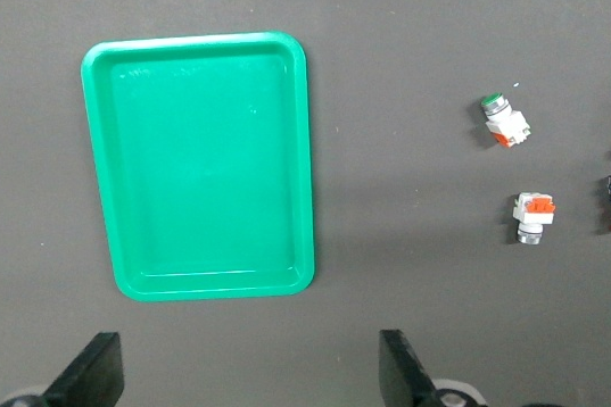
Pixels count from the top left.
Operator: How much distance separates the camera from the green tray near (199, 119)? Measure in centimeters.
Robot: 55.3 centimeters.
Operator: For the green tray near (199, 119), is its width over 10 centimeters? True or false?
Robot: True.
